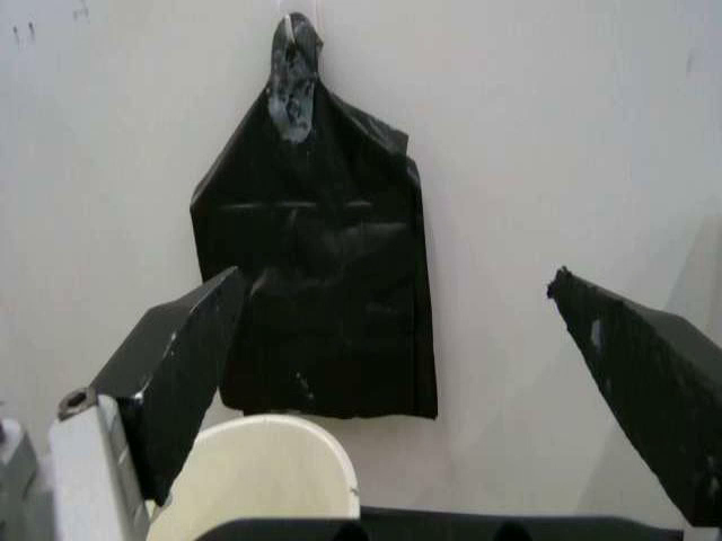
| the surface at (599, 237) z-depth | 457 mm |
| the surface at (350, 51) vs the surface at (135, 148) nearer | the surface at (350, 51) |
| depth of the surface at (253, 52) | 497 mm |
